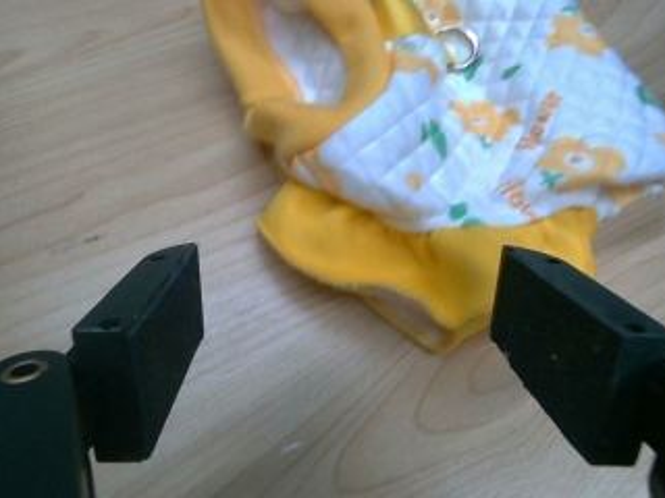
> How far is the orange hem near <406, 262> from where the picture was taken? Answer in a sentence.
It's roughly 5.9 inches from the lens.
